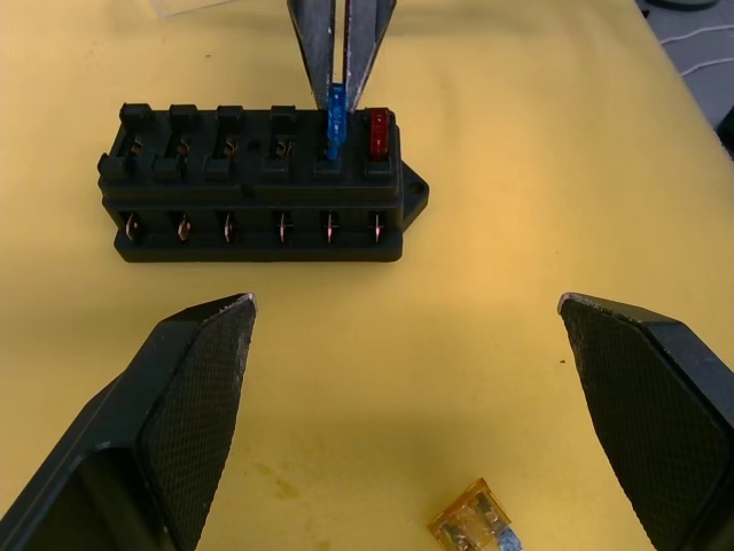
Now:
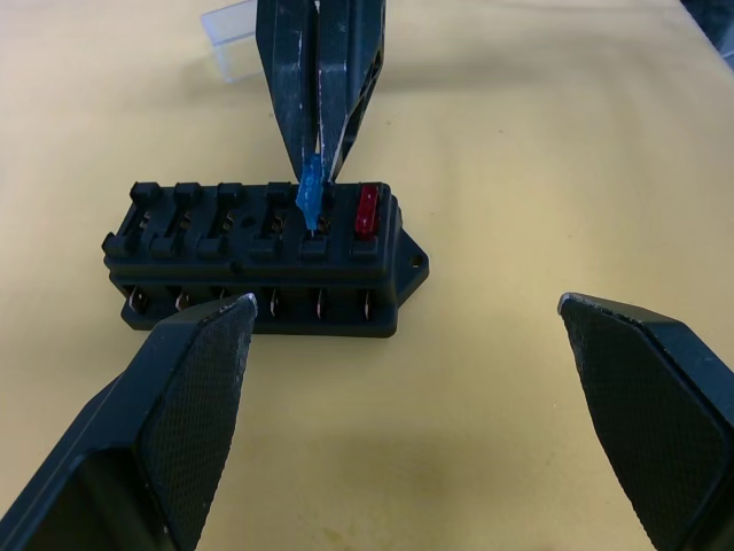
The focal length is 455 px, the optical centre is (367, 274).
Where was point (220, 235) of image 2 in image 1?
[227, 158]
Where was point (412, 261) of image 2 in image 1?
[414, 188]
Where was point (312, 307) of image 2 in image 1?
[322, 231]
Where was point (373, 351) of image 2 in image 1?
[379, 276]
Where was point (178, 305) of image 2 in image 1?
[180, 233]
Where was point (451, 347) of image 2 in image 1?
[454, 271]
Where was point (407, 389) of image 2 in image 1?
[414, 310]
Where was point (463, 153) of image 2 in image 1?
[458, 91]
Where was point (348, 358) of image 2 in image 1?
[355, 283]
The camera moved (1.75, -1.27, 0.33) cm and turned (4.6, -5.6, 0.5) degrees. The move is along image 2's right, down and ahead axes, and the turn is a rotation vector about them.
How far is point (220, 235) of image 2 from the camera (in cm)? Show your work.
Same point in image 1: (227, 158)
Lens distortion: small
With the camera's turn undone = (227, 158) rotated by (-4.6, 5.6, -0.5) degrees = (276, 200)
Parallax in x = 276 - 220 = 56 px
Pixels from centre = 276 - 367 = -91 px
Depth = (focal length * move right - pixels from centre * move ahead) / parallax = (455 * 1.75 - (-91) * 0.33) / 56 = (796.25 - (-30.03)) / 56 = 826.28 / 56 = 14.8 cm
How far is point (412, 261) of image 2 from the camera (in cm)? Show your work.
Same point in image 1: (414, 188)
Lens distortion: small
With the camera's turn undone = (414, 188) rotated by (-4.6, 5.6, -0.5) degrees = (458, 224)
Parallax in x = 458 - 412 = 46 px
Pixels from centre = 458 - 367 = 91 px
Depth = (focal length * move right - pixels from centre * move ahead) / parallax = (455 * 1.75 - 91 * 0.33) / 46 = (796.25 - 30.03) / 46 = 766.22 / 46 = 16.7 cm
